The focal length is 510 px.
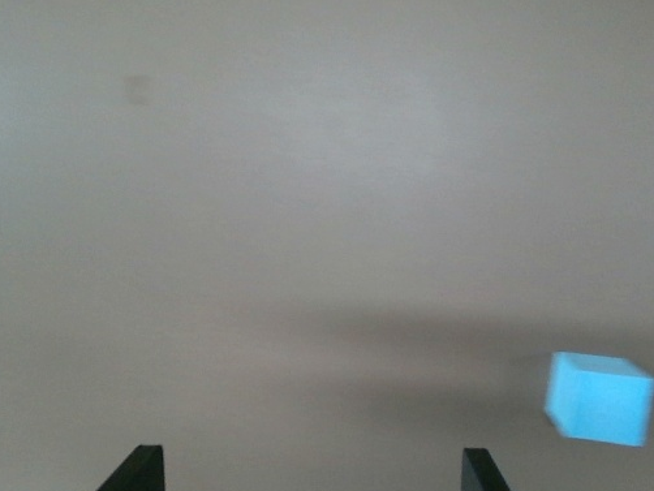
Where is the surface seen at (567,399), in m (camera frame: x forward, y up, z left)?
(0.435, -0.137, -0.214)

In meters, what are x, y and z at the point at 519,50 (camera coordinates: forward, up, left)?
(0.449, 0.174, -0.172)

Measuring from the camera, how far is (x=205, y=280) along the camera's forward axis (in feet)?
1.68

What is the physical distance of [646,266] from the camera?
0.45 m

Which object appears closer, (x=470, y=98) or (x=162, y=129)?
(x=470, y=98)

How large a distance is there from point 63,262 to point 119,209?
8.6 centimetres

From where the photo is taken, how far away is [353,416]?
0.50 m

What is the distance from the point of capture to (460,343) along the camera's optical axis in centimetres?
47.9

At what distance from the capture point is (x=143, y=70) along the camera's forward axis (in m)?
0.50

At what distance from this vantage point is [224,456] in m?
0.53

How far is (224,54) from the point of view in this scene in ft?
1.60

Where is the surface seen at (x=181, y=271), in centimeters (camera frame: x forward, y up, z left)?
(51.5, -2.7, 14.6)

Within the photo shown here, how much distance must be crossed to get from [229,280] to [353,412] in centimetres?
18.1

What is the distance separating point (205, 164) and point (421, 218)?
21.6 cm

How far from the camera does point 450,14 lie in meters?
0.46

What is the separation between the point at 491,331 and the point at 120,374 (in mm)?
385

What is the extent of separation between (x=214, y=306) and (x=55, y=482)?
281 mm

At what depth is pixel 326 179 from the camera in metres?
0.48

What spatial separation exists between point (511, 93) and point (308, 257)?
24.1cm

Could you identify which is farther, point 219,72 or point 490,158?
point 219,72
